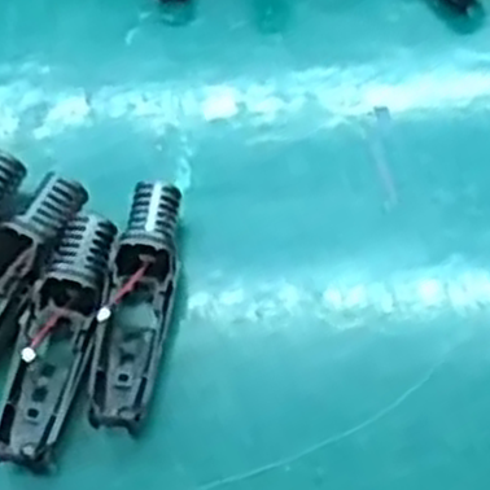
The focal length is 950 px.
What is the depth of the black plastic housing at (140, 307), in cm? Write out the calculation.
Endpoints: (165, 183), (110, 428)
Actual size ~ 11.9 cm
Apparent size = sqrt((165 - 110)**2 + (428 - 183)**2) = 251 px
Distance = focal length * actual size / apparent size = 950 * 11.9 / 251 = 45.0 cm
